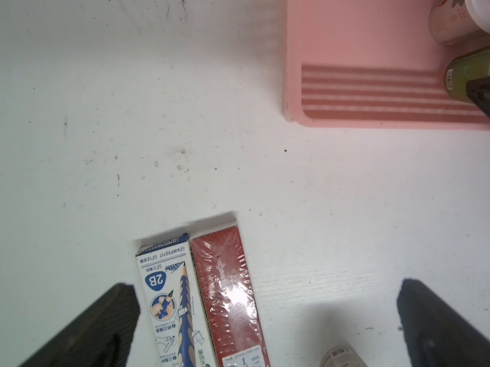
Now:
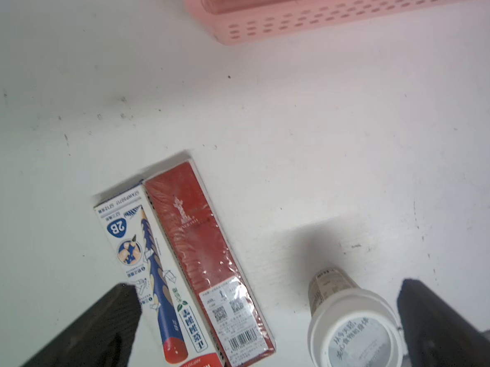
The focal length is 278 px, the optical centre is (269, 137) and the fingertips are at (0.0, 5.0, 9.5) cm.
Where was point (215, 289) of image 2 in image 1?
[238, 355]
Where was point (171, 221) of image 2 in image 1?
[210, 282]
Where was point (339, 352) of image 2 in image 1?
out of view
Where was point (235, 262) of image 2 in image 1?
[262, 330]
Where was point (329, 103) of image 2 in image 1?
[367, 193]
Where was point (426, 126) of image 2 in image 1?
[443, 228]
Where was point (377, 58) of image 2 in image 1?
[413, 161]
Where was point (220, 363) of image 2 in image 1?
out of view
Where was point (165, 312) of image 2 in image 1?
out of view
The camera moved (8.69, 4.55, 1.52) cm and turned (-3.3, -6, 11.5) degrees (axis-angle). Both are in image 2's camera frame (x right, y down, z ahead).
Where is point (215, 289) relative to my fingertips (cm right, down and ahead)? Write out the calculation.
In image 1: (238, 355)
Lens distortion: small
Corrected for the turn = (238, 355) rotated by (3.3, 6, -11.5) degrees = (308, 330)
Disparity in x = 308 - 215 = 93 px
Pixels from centre = 308 - 269 = 39 px
Depth = (focal length * move right - pixels from centre * move ahead) / disparity = (278 * 8.69 - 39 * 1.52) / 93 = (2415.82 - 59.28) / 93 = 2356.54 / 93 = 25.3 cm
Right of the camera: about -5.0 cm
Down from the camera: about 12.9 cm
Offset = (right, down, depth) - fingertips = (-5.0, 12.9, 25.3) - (0.0, 5.0, 9.5) = (-5.0, 7.9, 15.8) cm
Between the fingers? no
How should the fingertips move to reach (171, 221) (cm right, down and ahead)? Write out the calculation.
In image 1: (210, 282)
Lens distortion: small
Corrected for the turn = (210, 282) rotated by (3.3, 6, -11.5) degrees = (268, 266)
Disparity in x = 268 - 171 = 97 px
Pixels from centre = 268 - 269 = -1 px
Depth = (focal length * move right - pixels from centre * move ahead) / disparity = (278 * 8.69 - (-1) * 1.52) / 97 = (2415.82 - (-1.52)) / 97 = 2417.34 / 97 = 24.9 cm
Right of the camera: about -8.8 cm
Down from the camera: about 7.0 cm
Offset = (right, down, depth) - fingertips = (-8.8, 7.0, 24.9) - (0.0, 5.0, 9.5) = (-8.8, 2.0, 15.4) cm
Between the fingers? no
